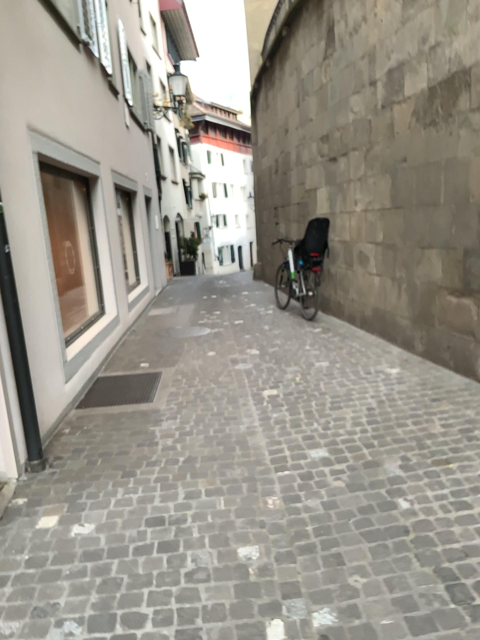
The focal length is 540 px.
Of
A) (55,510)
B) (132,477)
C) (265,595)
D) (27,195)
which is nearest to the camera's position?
(265,595)

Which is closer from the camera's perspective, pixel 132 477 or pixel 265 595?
pixel 265 595

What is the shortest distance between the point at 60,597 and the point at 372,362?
11.1 ft

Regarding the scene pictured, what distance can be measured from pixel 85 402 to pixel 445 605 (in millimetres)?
3339

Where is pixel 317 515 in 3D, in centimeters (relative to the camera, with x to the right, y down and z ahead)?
(37, 96, 263)

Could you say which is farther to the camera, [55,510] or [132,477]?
[132,477]

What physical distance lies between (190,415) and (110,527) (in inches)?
59.7

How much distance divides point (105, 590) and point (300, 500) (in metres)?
1.05

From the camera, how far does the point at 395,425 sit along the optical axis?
3.51 metres

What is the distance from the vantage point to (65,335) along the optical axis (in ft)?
15.1

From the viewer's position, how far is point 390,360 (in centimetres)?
488

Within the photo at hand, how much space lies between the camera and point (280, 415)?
13.0 ft

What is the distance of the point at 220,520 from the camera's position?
266cm

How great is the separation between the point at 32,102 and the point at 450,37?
3299 mm

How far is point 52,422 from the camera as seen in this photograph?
389cm

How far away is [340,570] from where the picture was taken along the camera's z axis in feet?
7.35

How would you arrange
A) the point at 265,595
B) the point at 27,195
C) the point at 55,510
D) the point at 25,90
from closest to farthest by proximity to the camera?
the point at 265,595 < the point at 55,510 < the point at 27,195 < the point at 25,90

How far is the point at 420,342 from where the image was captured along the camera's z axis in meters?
4.90

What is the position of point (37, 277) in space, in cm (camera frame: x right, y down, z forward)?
(-145, -29, 385)

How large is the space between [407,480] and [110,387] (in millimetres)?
2946

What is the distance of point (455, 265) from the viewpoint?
4391 mm

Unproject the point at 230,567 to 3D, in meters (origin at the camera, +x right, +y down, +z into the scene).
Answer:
(-0.05, 1.07, 2.31)
